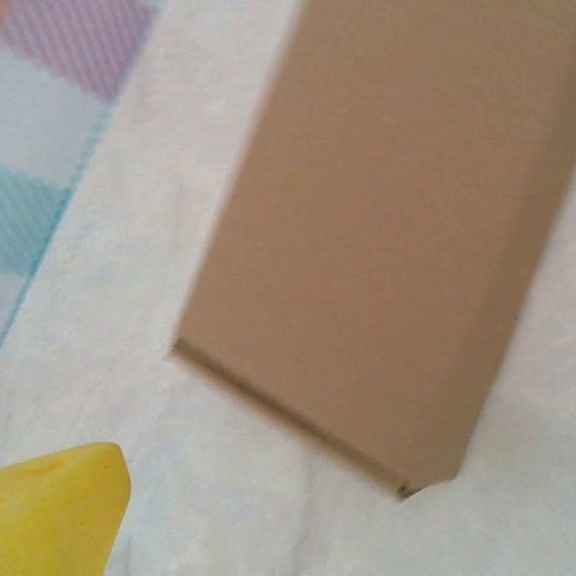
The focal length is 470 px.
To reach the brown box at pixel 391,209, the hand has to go right.
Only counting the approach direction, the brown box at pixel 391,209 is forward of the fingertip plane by 4.3 inches.
